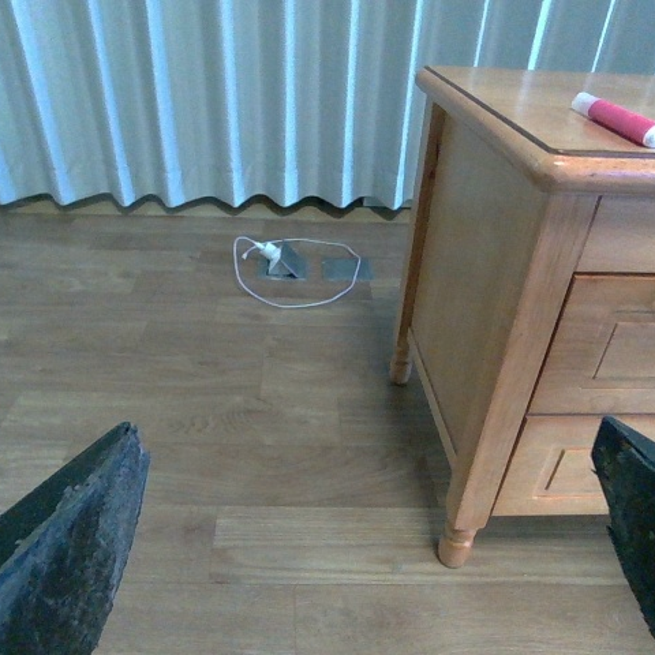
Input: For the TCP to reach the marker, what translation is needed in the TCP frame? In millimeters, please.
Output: right: 224 millimetres; up: 3 millimetres; forward: 334 millimetres
